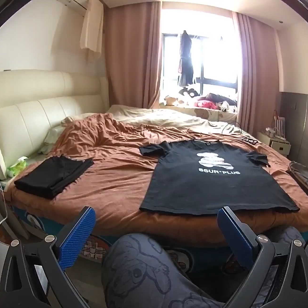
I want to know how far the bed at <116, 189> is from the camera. In camera coordinates, the bed at <116, 189> has a depth of 18.1 inches.
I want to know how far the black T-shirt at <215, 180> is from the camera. In camera coordinates, the black T-shirt at <215, 180> has a depth of 19.7 inches.
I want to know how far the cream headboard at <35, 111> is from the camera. In camera coordinates, the cream headboard at <35, 111> has a depth of 29.0 inches.
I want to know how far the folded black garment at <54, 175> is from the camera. In camera coordinates, the folded black garment at <54, 175> has a depth of 17.7 inches.
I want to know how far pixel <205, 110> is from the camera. In camera coordinates, pixel <205, 110> has a depth of 72.1 inches.
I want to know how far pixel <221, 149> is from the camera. In camera coordinates, pixel <221, 149> has a depth of 33.8 inches.
